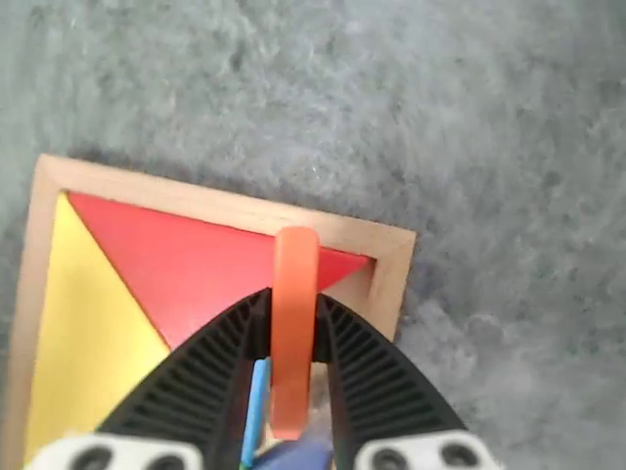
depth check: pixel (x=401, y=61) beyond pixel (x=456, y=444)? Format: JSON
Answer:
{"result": true}
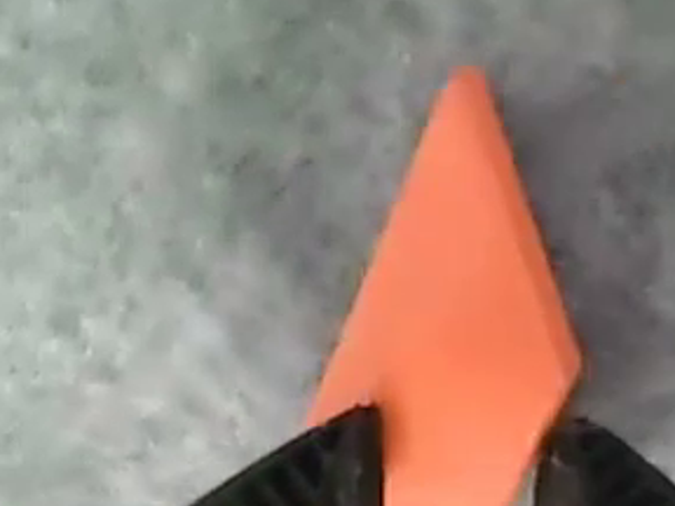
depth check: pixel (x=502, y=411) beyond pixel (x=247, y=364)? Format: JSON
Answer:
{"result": false}
